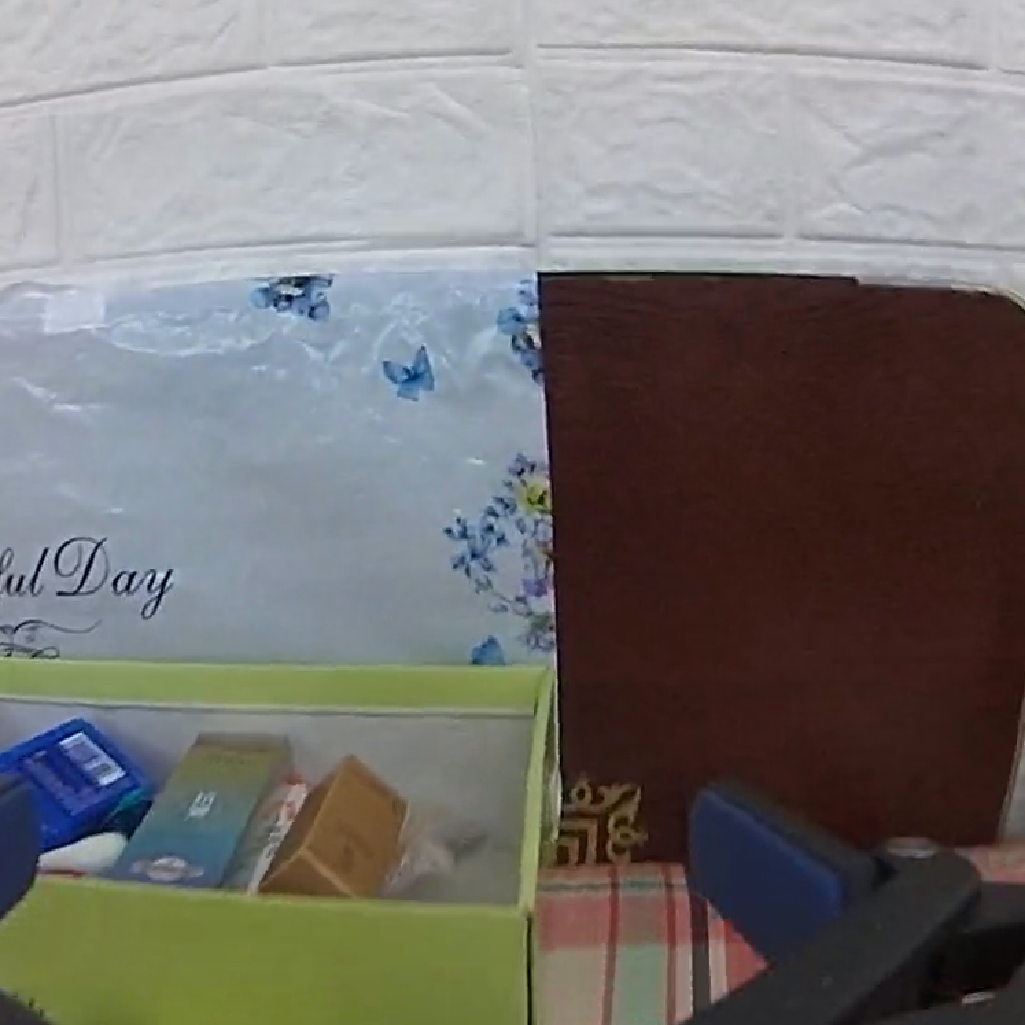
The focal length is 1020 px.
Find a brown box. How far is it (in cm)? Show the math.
Pixel: (346, 839)
Edge pixels: (297, 818), (394, 866)
Apparent span = √((394 − 297)² + (866 − 818)²) = 108 px
True span ≈ 3.7 cm
Depth = focal length × true span ÷ apparent span = 1020 × 3.7 ÷ 108 = 34.9 cm
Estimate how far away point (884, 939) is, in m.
0.071
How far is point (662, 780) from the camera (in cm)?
40.4
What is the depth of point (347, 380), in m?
0.386
